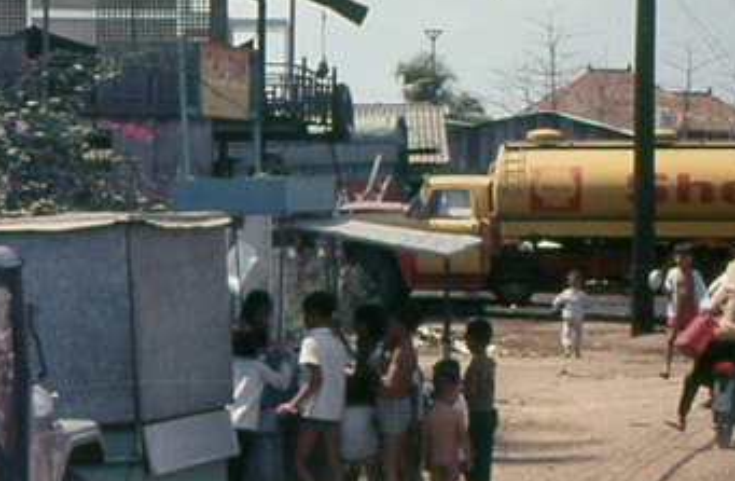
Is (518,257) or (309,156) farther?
(309,156)

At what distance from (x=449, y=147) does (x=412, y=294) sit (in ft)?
121

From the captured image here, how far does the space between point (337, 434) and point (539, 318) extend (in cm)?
2248

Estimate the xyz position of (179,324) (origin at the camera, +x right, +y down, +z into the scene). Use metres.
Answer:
(-1.18, 0.53, 12.92)

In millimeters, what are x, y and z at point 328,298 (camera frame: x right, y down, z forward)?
(-265, 397, 14054)

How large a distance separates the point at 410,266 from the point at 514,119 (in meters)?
42.3

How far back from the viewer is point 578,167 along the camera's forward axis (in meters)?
39.0

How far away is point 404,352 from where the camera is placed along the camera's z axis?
1438 cm

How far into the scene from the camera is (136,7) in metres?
35.4

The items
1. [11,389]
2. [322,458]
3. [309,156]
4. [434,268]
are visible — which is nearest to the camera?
[11,389]

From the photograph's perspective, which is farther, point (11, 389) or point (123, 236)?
point (123, 236)

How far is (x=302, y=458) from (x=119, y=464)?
244 centimetres

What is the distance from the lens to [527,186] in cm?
3894

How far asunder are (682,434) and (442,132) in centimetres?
4435

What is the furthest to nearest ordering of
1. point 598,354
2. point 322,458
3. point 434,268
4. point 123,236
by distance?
1. point 434,268
2. point 598,354
3. point 322,458
4. point 123,236

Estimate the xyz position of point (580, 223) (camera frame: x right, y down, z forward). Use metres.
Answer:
(4.01, -0.32, 38.88)

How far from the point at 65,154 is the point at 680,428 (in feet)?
21.0

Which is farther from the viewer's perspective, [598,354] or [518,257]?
[518,257]

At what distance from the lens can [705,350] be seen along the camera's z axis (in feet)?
60.7

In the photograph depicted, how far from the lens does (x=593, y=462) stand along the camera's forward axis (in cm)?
1794

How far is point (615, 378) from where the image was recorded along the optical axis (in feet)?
84.7

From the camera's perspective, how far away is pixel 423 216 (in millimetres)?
38526

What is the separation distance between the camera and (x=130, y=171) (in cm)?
2057
